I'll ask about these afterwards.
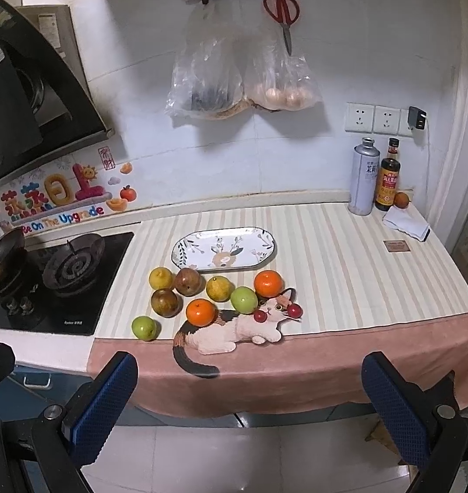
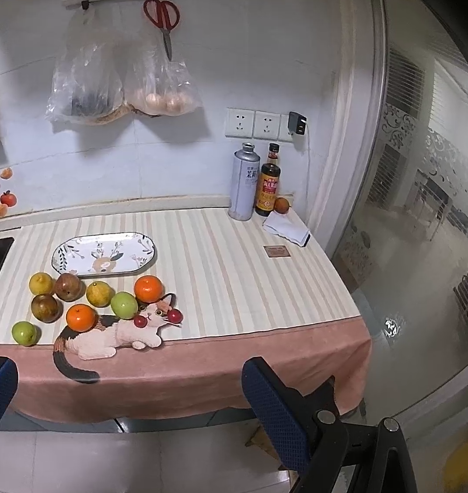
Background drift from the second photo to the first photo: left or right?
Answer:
right
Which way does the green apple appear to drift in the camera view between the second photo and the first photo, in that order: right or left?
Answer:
right
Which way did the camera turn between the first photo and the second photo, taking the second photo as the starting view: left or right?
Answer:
left
